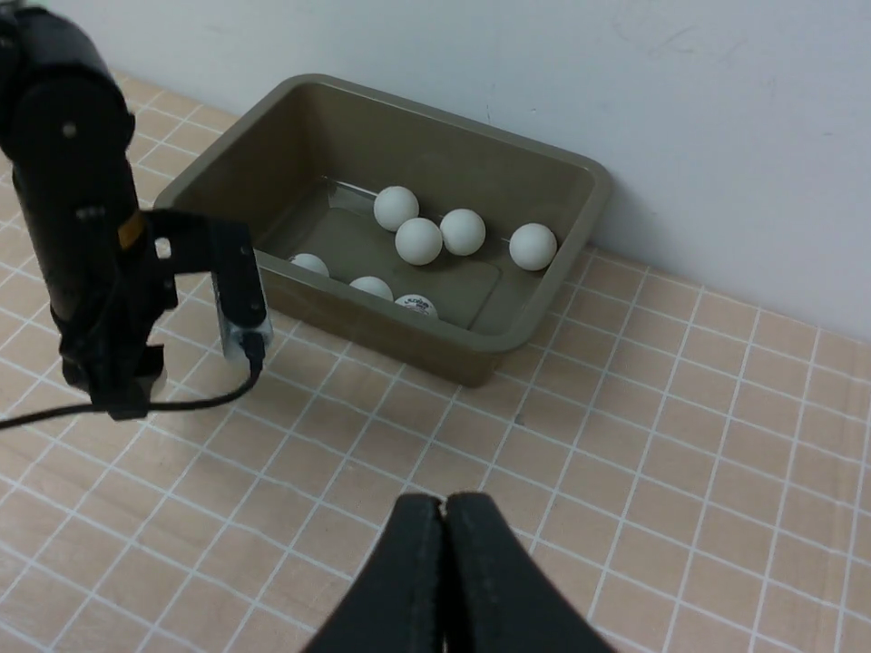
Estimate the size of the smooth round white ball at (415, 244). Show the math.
True span ≈ 3.9 cm
Opposite edges: (402, 258), (435, 225)
Span in the image = √((435 - 402)² + (258 - 225)²) = 47 px
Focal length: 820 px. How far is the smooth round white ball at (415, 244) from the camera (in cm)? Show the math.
Distance from the camera = focal length × true span / span in the image = 820 × 3.9 / 47 = 68.0 cm
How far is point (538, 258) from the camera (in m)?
0.690
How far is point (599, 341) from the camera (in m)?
0.666
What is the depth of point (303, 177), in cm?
77.7
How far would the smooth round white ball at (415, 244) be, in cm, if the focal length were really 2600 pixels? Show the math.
Distance from the camera = focal length × true span / span in the image = 2600 × 3.9 / 47 = 215.7 cm
